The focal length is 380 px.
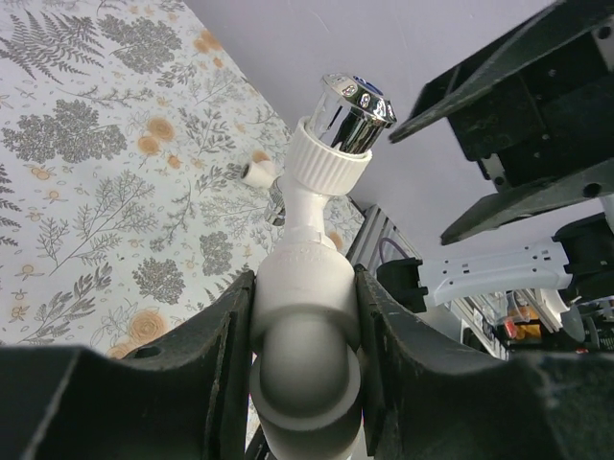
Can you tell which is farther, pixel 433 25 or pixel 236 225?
pixel 433 25

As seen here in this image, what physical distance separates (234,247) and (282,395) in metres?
0.452

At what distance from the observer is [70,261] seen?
387 mm

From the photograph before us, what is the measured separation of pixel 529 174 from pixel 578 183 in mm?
52

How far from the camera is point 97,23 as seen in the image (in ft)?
1.774

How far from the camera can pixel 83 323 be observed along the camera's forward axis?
1.218ft

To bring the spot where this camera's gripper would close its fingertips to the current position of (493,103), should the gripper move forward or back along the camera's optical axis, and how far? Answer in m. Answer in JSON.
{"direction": "forward", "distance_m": 0.079}

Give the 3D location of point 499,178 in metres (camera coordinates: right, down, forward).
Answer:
(0.126, -0.035, 0.252)

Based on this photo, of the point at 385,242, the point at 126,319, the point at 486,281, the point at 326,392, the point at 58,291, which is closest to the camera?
the point at 326,392

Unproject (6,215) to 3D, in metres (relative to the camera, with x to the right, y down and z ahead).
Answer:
(-0.300, -0.016, 0.364)

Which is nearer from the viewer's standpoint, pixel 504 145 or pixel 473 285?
pixel 504 145

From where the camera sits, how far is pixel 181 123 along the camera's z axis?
574mm

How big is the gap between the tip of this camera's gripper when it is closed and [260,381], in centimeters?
4.9

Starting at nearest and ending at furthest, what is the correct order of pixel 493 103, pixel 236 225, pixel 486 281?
pixel 493 103 → pixel 486 281 → pixel 236 225

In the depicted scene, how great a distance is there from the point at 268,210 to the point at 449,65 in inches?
16.17

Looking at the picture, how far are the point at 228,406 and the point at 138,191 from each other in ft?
1.455

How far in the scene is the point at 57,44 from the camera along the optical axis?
0.481m

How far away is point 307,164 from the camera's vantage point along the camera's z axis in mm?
162

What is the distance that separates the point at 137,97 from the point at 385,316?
0.558m

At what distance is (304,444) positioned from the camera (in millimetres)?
105

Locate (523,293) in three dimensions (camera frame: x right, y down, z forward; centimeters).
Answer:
(72.4, 21.6, 128.2)

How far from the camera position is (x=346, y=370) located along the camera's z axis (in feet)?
0.360

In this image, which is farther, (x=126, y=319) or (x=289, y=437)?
(x=126, y=319)

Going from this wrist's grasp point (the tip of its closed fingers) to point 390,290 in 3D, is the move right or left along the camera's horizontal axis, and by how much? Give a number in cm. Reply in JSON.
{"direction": "right", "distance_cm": 2.6}

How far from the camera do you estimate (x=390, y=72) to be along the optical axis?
70.0 cm

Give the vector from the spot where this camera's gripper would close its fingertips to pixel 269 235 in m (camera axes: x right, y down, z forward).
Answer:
(-0.068, -0.013, 0.453)

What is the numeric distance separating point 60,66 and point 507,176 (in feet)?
1.742
